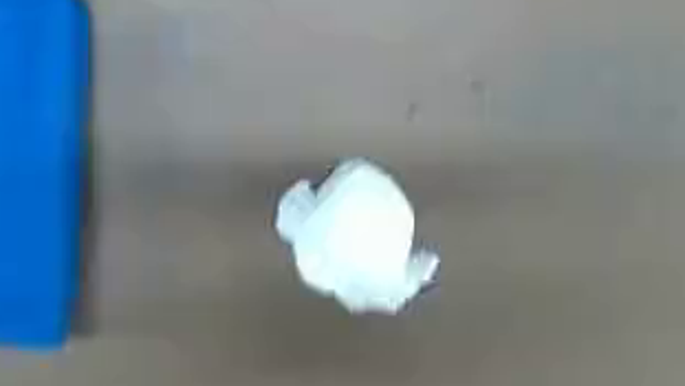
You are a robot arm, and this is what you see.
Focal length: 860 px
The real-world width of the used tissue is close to 6.2 cm.
